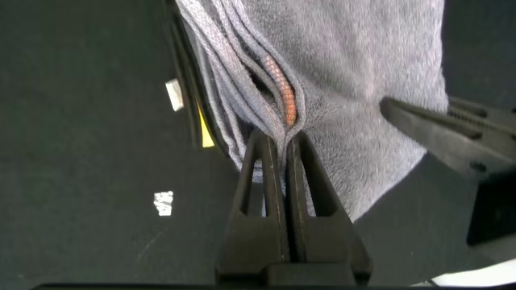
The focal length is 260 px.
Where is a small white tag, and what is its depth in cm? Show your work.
Position in the image: (172, 84)
Endpoints: (170, 80), (179, 108)
Apparent size = sqrt((179 - 170)^2 + (108 - 80)^2) = 29 px
Physical size: about 2.6 cm
Depth = focal length * physical size / apparent size = 260 * 2.6 / 29 = 23.3 cm
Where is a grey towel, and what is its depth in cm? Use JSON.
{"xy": [353, 48], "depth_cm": 15.2}
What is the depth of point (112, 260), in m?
0.27
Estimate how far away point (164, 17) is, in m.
0.21
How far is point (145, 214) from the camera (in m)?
0.26
